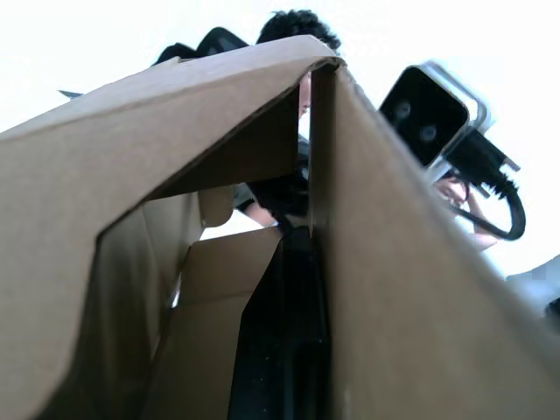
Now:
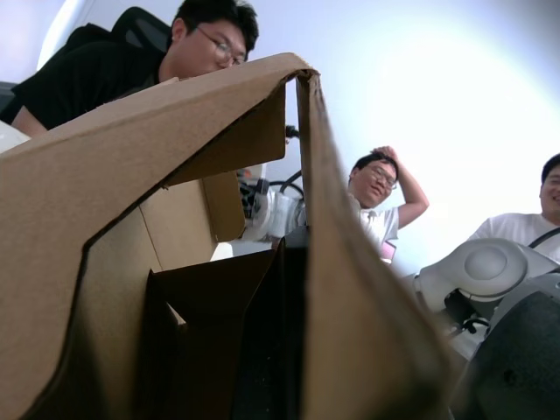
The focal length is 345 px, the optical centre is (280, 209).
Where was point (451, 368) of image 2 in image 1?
on the gripper
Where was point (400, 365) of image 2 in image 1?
on the gripper
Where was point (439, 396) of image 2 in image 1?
on the gripper
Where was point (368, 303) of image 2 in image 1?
on the gripper
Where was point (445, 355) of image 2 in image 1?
on the gripper
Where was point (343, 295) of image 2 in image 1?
on the gripper
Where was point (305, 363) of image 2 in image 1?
on the gripper
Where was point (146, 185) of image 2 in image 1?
on the gripper
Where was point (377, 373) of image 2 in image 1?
on the gripper
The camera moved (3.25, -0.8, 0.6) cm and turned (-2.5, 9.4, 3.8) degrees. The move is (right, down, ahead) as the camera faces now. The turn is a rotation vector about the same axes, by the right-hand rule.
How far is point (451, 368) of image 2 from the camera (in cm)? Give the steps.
In image 1: it moves with the camera, so can't triangulate
Estimated depth ≈ 4.4 cm
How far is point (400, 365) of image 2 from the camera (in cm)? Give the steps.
In image 1: it moves with the camera, so can't triangulate
Estimated depth ≈ 4.4 cm
